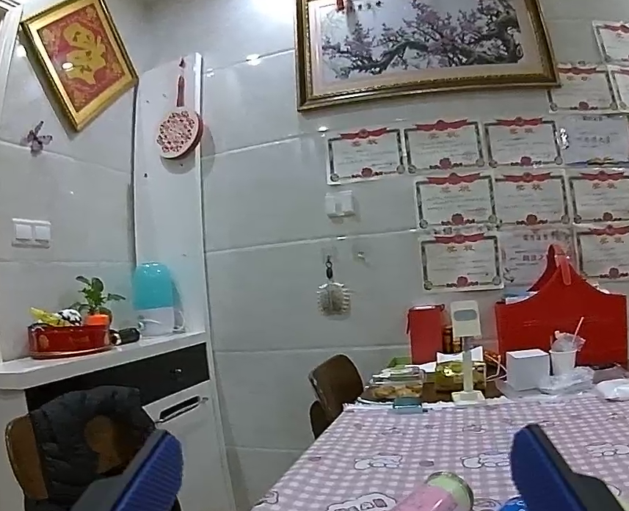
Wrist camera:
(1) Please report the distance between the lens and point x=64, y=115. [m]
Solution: Point x=64, y=115 appears at a camera distance of 1.47 metres.
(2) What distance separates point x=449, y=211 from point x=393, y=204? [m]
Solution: The Euclidean distance from point x=449, y=211 to point x=393, y=204 measures 0.19 metres.
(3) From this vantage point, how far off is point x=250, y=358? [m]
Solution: In camera coordinates, point x=250, y=358 has a depth of 1.68 metres.
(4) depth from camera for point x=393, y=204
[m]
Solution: From where the picture was taken, point x=393, y=204 is about 1.54 metres away.
